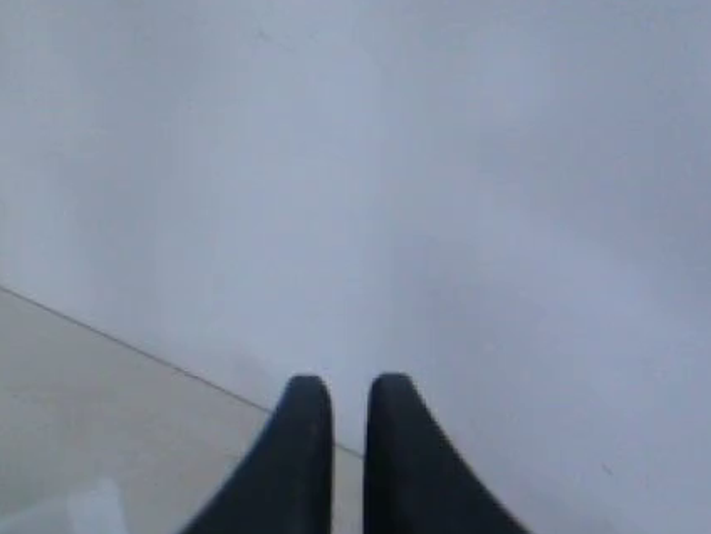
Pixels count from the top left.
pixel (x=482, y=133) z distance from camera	404 millimeters
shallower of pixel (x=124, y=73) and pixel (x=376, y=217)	Pixel (x=376, y=217)
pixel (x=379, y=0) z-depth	413 millimeters
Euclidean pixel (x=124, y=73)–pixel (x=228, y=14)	127 millimeters
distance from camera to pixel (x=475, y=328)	459 millimeters
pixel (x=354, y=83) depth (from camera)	446 millimeters
